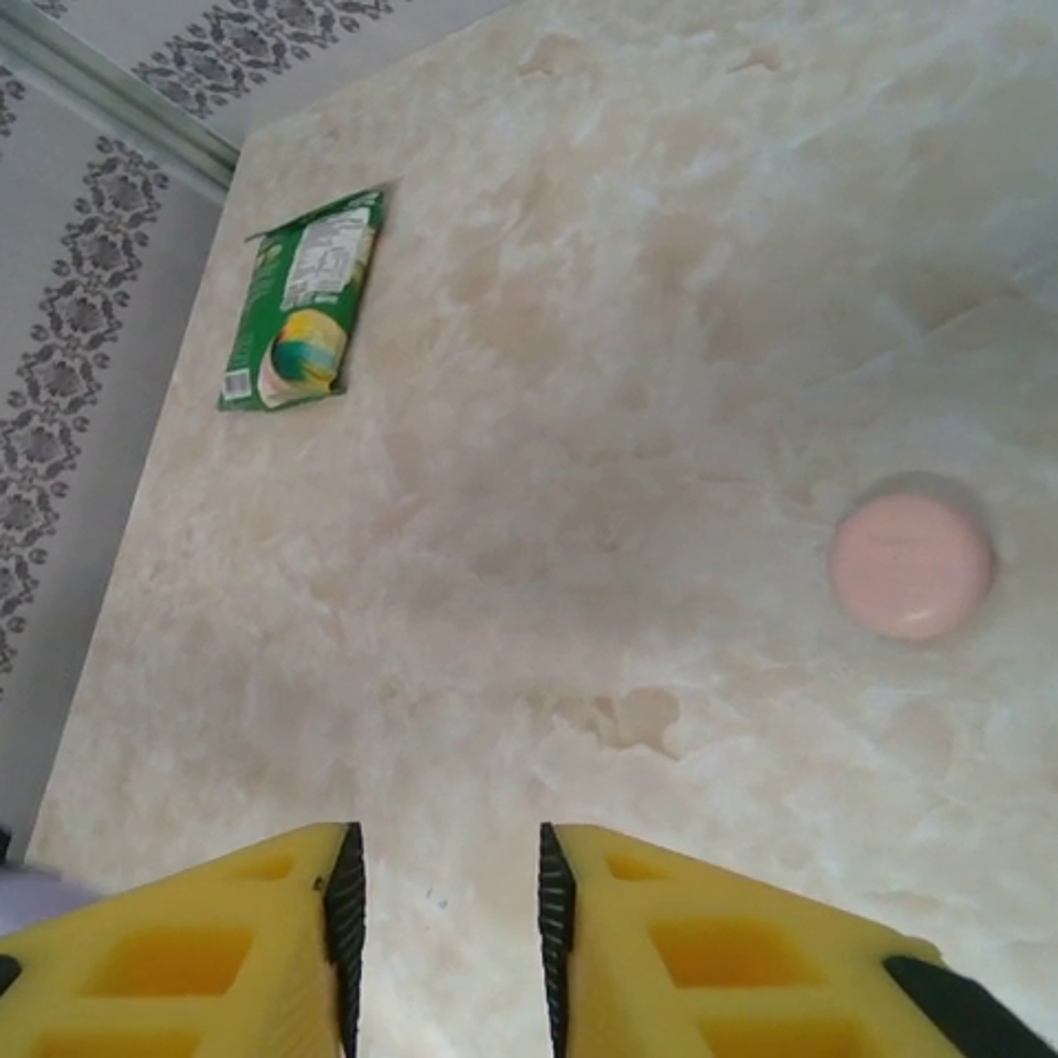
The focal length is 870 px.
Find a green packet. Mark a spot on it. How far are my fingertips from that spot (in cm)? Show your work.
Where the fingertips would meet: pixel (453, 865), depth ~ 9.3 cm
Green packet: pixel (311, 258), depth ~ 58.6 cm
Forward = object depth - fingertip depth = 58.6 - 9.3 = 49.3 cm
Right of the fingertips ~ -9.3 cm
Down from the fingertips ~ -22.4 cm
Straight-line distance = sqrt(forward**2 + right**2 + down**2) = sqrt(49.3**2 + (-9.3)**2 + (-22.4)**2) = 54.9 cm
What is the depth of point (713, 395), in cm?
37.2
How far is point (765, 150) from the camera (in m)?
0.388
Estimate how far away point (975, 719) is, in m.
0.272
